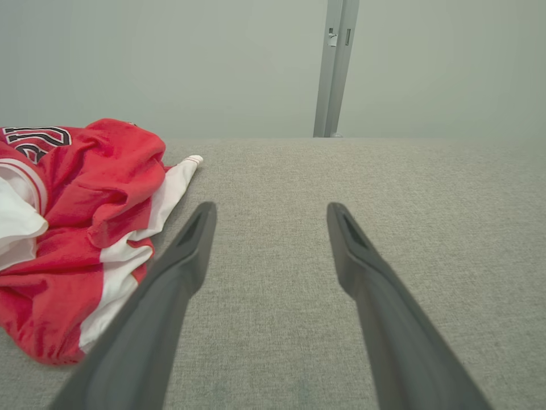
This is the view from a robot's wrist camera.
1. Of the point at (x=400, y=114) and the point at (x=266, y=184), is the latter farther from the camera?
nope
2. How far off is the point at (x=500, y=229) from whoever took this picture?
26.6 cm
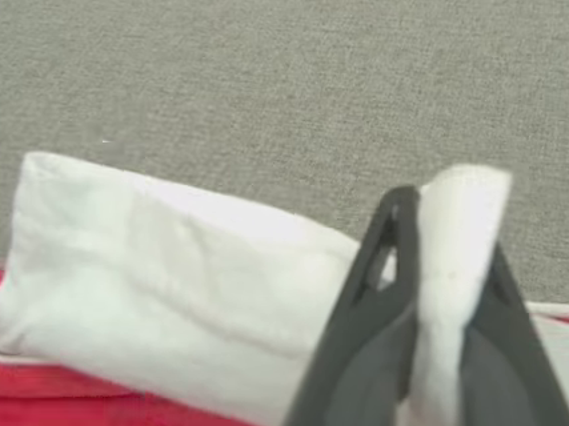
3. Of the point at (x=63, y=61) and the point at (x=227, y=131), is the latter farther from the camera?
nope
4. How far off is the point at (x=116, y=5) from whoever took this picture?
32.0 cm
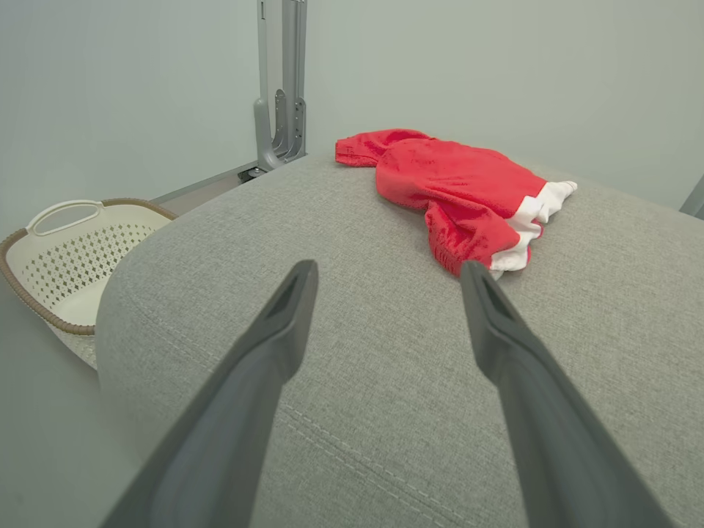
5. Of the point at (x=128, y=141) and the point at (x=484, y=250), is the latter farther from the camera?
nope
6. How far off is the point at (x=86, y=85) from whoever took this picture?
56.6 cm
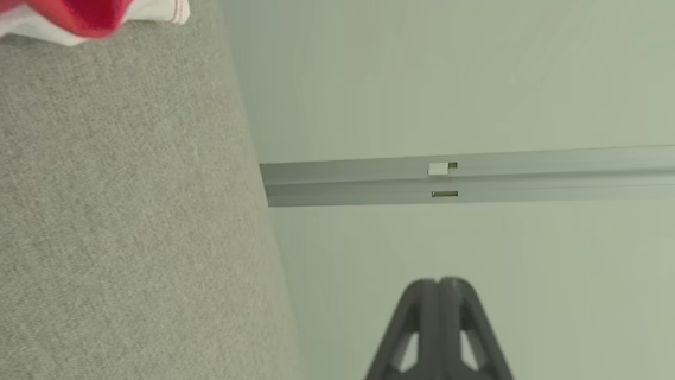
7. Of the point at (x=527, y=160) and the point at (x=230, y=330), is the latter farther from the camera?
nope
8. How far off is the point at (x=165, y=348) from whoever took this picture?
27.0 cm
